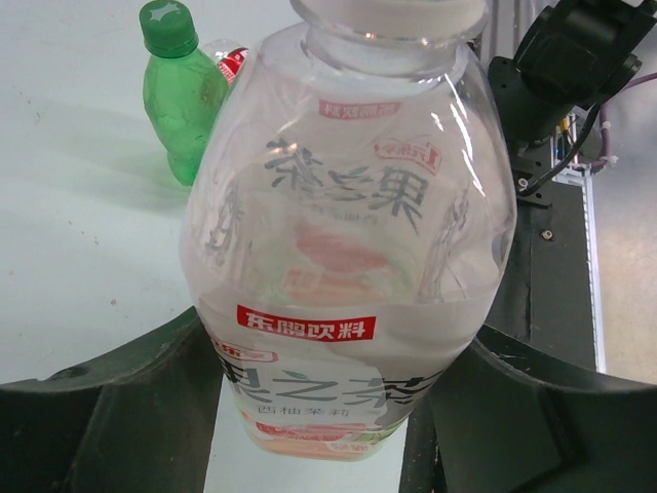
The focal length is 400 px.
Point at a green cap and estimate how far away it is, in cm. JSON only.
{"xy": [165, 20], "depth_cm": 23.2}
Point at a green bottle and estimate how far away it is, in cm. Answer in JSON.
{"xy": [186, 87], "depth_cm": 26.2}
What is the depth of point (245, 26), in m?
0.464
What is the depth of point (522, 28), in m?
0.512
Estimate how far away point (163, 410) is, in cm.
8.7
